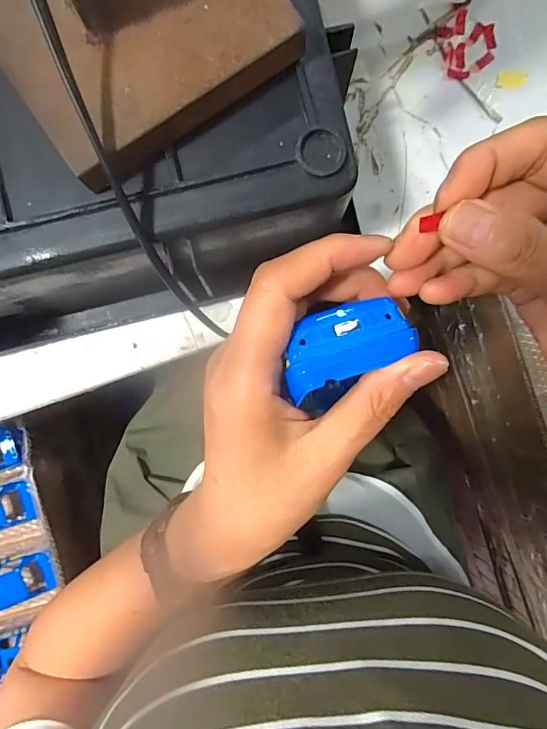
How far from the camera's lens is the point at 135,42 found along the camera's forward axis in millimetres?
150

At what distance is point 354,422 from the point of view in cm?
14.8

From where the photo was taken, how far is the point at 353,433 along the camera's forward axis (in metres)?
0.148

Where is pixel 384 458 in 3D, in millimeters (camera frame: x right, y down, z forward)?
(124, 105, 472)

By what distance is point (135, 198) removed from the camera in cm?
16.5

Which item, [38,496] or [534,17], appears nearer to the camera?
[534,17]

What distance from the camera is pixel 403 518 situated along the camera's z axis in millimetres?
389

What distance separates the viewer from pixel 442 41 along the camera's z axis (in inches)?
10.22

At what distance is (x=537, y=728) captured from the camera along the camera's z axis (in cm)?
17.1

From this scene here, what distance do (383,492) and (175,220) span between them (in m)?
0.331

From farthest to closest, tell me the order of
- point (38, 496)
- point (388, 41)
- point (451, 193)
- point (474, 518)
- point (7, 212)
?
1. point (474, 518)
2. point (38, 496)
3. point (388, 41)
4. point (7, 212)
5. point (451, 193)

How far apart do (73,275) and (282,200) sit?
9.7cm

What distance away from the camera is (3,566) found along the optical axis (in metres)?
0.471

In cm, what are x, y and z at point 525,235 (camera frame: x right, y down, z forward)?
(7.9, -4.0, 13.3)

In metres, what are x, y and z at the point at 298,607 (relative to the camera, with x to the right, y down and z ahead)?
(0.013, 0.130, 0.226)

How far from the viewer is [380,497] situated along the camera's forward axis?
1.317 ft

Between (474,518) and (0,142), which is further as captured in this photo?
(474,518)

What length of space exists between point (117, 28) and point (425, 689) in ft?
0.949

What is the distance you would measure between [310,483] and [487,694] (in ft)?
0.413

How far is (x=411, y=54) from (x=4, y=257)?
0.858 ft

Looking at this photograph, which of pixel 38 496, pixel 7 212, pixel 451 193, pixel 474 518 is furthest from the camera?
pixel 474 518

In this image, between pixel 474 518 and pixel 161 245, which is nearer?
pixel 161 245

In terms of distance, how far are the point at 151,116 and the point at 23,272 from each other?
80 mm
